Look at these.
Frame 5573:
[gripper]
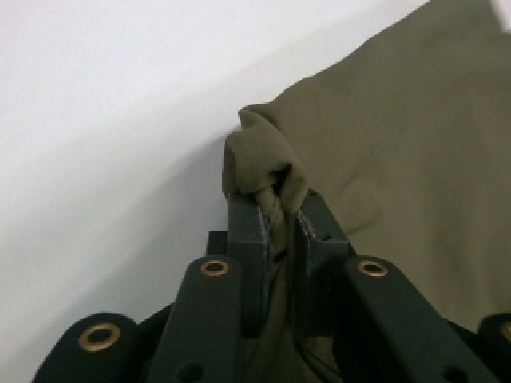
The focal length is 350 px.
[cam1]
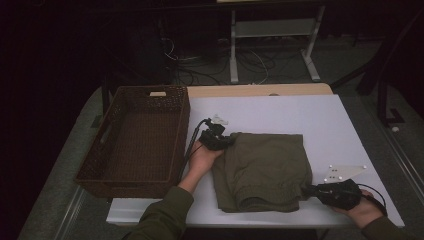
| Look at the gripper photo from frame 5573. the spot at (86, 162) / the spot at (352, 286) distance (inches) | 4.9 |
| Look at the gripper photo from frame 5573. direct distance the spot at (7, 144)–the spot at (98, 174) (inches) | 1.6 |
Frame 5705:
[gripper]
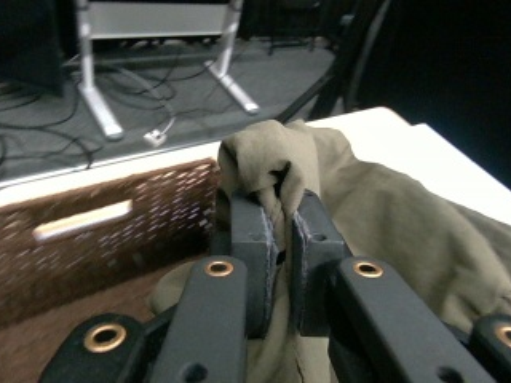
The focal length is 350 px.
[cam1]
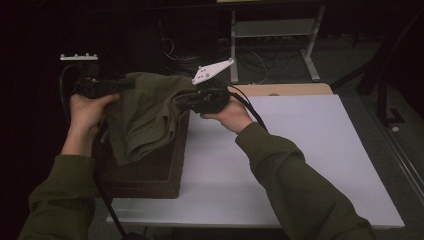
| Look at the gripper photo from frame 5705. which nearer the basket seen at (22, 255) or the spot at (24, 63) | basket seen at (22, 255) |
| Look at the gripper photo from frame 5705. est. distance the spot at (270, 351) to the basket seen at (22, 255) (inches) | 11.2 |
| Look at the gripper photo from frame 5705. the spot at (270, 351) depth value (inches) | 3.3 |
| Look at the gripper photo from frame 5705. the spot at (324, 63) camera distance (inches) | 99.7 |
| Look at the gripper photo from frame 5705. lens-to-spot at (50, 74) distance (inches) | 52.2 |
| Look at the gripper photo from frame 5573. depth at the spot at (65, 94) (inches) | 6.4 |
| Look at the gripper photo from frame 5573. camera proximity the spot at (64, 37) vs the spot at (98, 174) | spot at (98, 174) |
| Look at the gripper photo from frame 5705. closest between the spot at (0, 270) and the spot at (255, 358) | spot at (255, 358) |
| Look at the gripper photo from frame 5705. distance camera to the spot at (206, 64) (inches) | 82.1 |
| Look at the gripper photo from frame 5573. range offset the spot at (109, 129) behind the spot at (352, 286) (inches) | 3.5 |
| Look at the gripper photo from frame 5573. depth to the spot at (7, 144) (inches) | 5.7 |
